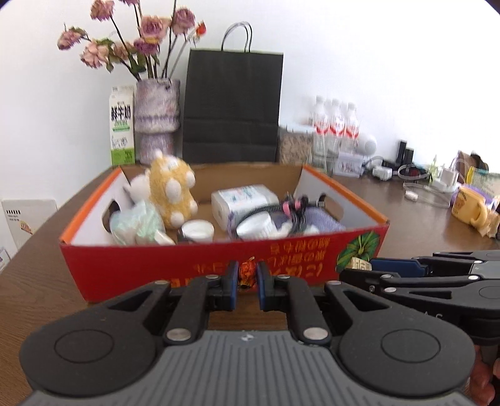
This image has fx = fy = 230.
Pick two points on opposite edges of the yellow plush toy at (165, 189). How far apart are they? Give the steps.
Physical size ≈ 5.4 cm
Endpoints: (150, 191), (192, 186)
Size in the image = √((192 − 150)² + (191 − 186)²) = 42 px
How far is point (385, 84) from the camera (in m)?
0.679
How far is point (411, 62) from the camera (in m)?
0.637
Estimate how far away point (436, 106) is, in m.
0.728
